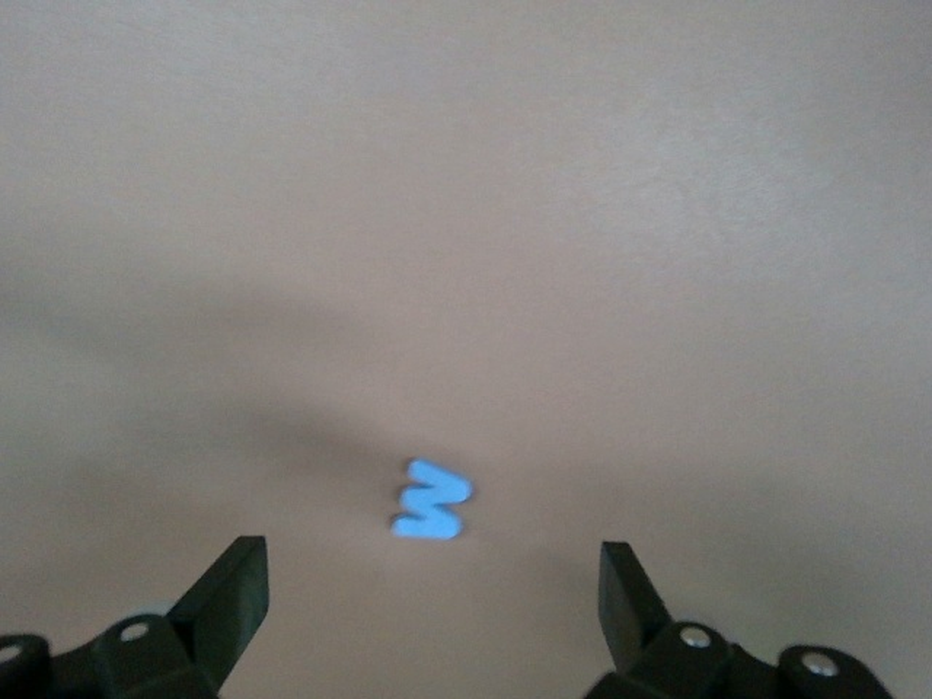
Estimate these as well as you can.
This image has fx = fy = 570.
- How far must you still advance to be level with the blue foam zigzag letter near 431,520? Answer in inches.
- 4.2 in
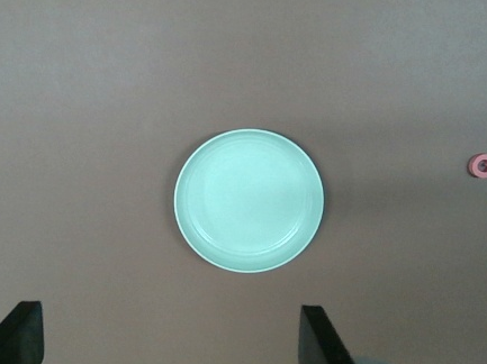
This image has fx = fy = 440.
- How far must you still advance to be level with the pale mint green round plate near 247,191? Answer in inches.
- 17.3 in
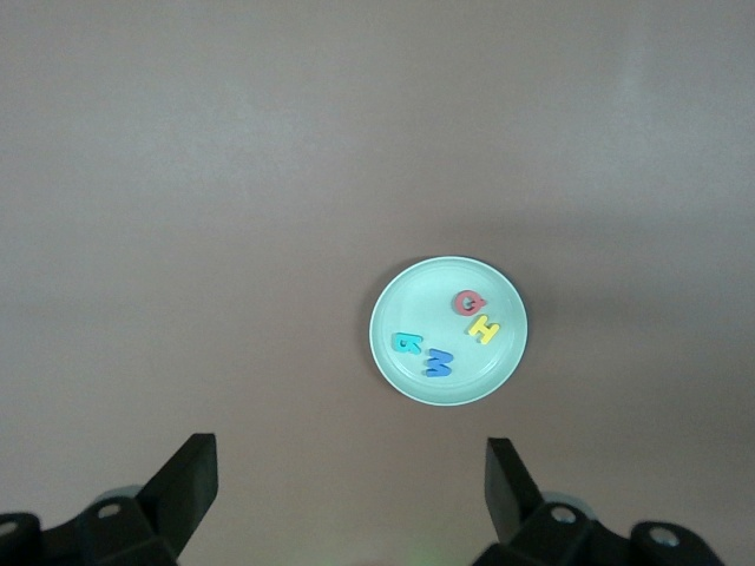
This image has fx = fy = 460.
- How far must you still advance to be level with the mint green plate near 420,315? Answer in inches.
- 17.1 in
